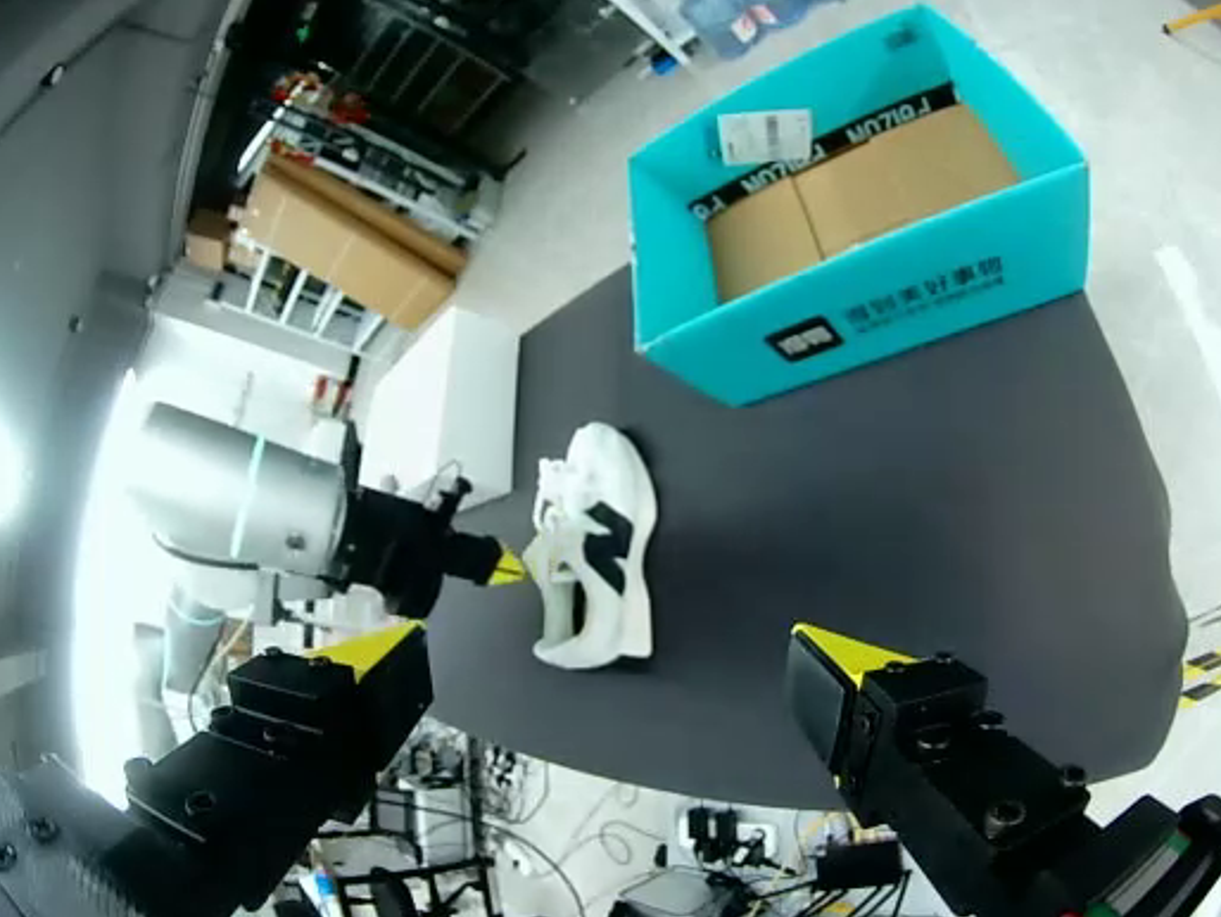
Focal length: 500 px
Looking at the picture, what's the actual width of the shoe at (595, 502)?
a) 12.4cm
b) 25.8cm
c) 17.9cm
a
Give me the longest visible dimension of the shoe at (595, 502).
a) 27.9cm
b) 42.5cm
a
Depth to the shoe at (595, 502), please.
a) 54.7cm
b) 18.7cm
c) 93.7cm
d) 32.0cm
a
What's the range from the camera to the white shoebox?
a) 74.2cm
b) 131.7cm
c) 41.8cm
a
